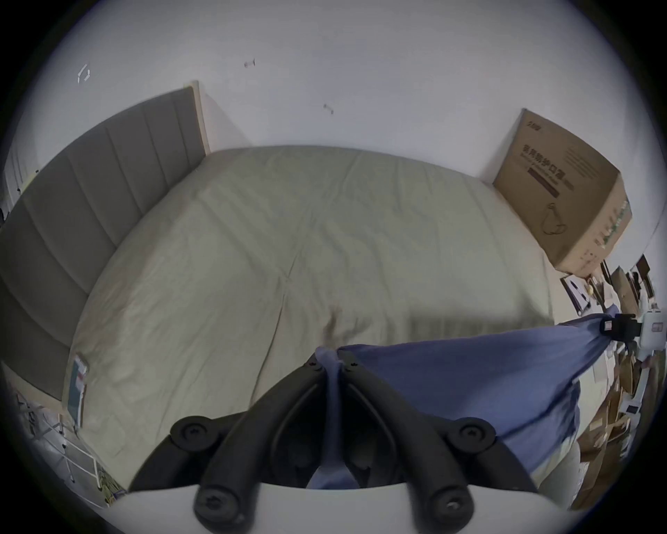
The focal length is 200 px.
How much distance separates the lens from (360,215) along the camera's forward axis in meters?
0.438

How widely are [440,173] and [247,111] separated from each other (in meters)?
0.878

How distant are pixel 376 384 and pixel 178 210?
0.611 m

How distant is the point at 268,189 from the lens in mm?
489

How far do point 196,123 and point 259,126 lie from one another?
0.296 meters

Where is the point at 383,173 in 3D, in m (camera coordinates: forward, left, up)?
(0.606, -0.167, 0.320)

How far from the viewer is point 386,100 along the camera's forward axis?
0.591 meters

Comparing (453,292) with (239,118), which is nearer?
(453,292)

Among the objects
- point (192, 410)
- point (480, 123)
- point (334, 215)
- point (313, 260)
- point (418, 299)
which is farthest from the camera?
point (480, 123)

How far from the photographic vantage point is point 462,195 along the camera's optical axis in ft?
1.962

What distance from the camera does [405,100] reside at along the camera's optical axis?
58.0 cm

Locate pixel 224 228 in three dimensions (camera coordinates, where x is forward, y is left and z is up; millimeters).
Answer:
(384, 238, 85)

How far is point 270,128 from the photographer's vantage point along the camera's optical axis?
0.700 meters

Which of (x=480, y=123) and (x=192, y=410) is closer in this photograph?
(x=192, y=410)

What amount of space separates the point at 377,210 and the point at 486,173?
0.854 meters

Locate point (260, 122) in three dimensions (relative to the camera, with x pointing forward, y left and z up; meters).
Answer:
(0.674, 0.321, 0.636)

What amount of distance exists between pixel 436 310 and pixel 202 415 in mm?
389

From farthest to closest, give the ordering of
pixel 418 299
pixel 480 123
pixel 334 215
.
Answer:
pixel 480 123 → pixel 334 215 → pixel 418 299

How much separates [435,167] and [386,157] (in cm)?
23.7

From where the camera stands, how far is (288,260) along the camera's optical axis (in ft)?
1.126

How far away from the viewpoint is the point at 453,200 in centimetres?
55.4

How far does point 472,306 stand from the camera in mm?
309
